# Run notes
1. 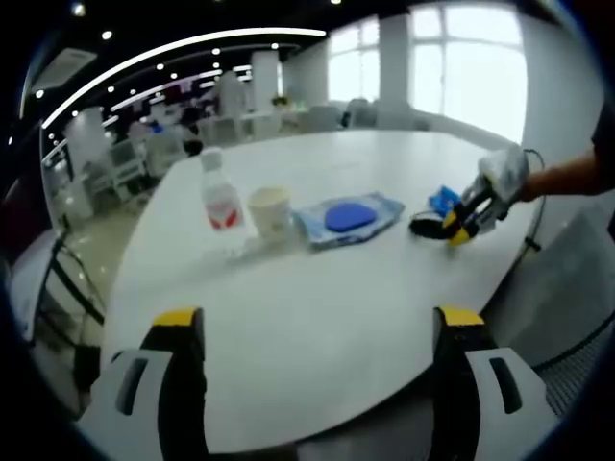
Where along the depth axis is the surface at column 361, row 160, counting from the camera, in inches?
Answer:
28.3 inches
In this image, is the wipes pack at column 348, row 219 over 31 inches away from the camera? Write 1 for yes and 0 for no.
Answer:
0
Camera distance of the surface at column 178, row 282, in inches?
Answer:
10.6 inches
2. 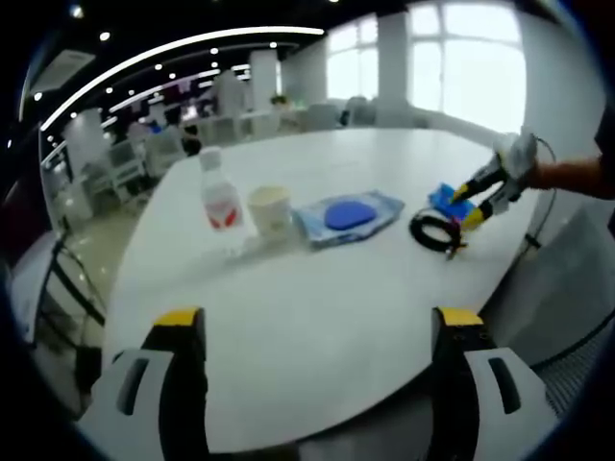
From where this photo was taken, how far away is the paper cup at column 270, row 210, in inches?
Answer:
11.9 inches
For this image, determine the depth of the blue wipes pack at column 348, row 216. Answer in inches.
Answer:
15.3 inches
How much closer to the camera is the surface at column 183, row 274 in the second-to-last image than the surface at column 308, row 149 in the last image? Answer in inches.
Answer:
21.2 inches
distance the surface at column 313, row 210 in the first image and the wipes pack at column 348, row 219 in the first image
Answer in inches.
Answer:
2.9 inches
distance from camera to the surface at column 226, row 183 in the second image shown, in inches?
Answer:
10.5 inches
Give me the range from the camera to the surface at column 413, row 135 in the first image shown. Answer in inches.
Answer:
52.3 inches
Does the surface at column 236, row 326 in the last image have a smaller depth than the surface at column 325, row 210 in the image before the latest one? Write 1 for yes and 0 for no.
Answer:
1
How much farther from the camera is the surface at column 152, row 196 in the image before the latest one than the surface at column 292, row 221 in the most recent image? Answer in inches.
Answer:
5.6 inches
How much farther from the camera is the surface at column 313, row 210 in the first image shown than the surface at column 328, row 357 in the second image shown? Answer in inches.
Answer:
8.5 inches
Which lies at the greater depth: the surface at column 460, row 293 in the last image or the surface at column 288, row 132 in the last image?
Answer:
the surface at column 288, row 132 in the last image
